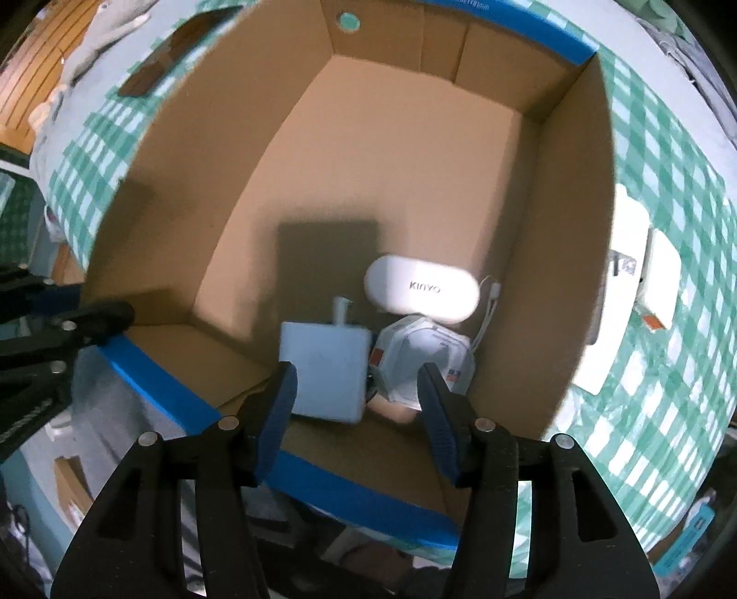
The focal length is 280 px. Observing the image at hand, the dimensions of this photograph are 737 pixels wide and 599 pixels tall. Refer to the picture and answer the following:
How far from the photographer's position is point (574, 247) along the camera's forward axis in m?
0.11

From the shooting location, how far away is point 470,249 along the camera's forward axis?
0.637 ft

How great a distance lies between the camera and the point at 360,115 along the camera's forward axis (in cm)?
20.9

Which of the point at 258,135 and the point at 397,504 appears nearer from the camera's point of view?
the point at 397,504

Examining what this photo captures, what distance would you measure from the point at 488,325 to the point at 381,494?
0.438ft

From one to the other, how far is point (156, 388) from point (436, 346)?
152 millimetres

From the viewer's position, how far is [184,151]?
142 millimetres

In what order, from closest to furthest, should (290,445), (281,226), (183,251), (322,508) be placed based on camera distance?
1. (322,508)
2. (290,445)
3. (183,251)
4. (281,226)

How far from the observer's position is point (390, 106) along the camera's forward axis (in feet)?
0.68

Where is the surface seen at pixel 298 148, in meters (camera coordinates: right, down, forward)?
(-0.050, -0.127, 0.213)

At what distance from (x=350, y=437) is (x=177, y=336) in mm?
140

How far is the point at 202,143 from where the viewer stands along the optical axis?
0.504 ft

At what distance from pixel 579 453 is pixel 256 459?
0.290ft

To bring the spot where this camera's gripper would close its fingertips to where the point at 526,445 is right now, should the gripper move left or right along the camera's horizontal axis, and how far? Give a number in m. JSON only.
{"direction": "right", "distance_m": 0.049}

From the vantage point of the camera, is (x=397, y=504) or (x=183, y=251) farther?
(x=183, y=251)

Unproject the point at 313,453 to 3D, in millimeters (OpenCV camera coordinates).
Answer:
(-21, 76, 125)

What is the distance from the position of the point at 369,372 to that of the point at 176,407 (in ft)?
0.35

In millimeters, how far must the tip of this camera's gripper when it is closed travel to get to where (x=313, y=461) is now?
47

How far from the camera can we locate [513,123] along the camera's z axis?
193mm

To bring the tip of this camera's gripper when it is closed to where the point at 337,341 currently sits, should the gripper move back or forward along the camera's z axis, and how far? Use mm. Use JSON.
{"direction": "forward", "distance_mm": 24}

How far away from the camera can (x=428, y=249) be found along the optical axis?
7.79 inches

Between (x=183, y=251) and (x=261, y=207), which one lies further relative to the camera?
(x=261, y=207)

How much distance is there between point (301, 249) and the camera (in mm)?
208

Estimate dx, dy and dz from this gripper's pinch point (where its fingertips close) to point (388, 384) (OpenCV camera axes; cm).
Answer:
(1.6, 1.1, 2.4)

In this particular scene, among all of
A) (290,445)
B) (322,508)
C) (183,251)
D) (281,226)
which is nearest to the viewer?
(322,508)

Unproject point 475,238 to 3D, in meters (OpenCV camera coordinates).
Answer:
(0.087, -0.044, 0.194)

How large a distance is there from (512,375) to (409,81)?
25.6cm
